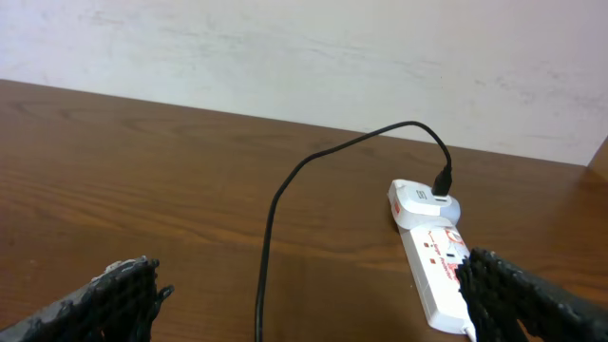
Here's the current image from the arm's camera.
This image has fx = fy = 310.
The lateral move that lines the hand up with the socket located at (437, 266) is 13.0 centimeters to the right.
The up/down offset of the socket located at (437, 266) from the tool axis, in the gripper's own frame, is 13.6 centimeters down.
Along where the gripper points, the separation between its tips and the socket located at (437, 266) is 15.9 centimeters.
